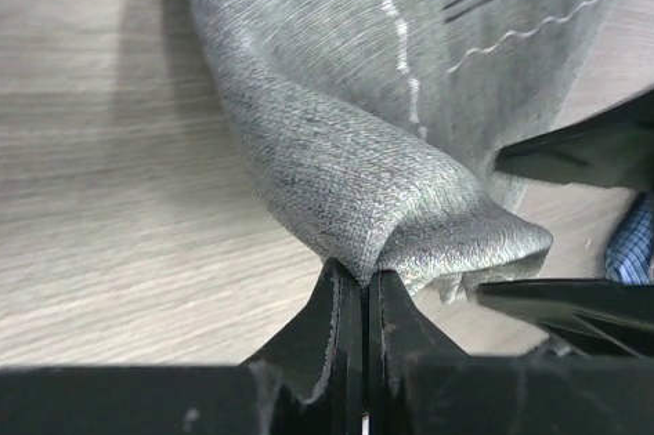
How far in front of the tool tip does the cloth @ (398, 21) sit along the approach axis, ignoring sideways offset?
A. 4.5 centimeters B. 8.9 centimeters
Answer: B. 8.9 centimeters
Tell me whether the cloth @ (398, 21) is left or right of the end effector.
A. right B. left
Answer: A. right
